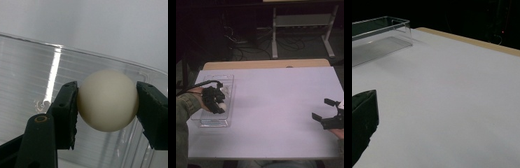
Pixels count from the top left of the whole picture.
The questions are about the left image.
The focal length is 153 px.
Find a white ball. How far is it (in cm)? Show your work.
Location: (108, 101)
Edge pixels: (78, 100), (138, 100)
Size in pixels = 138 − 78 = 60 px
True size ≈ 3.4 cm
Distance = focal length × true size / size in pixels = 153 × 3.4 / 60 = 8.7 cm
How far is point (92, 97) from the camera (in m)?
0.08
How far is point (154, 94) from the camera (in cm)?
7.5
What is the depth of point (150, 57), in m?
0.19
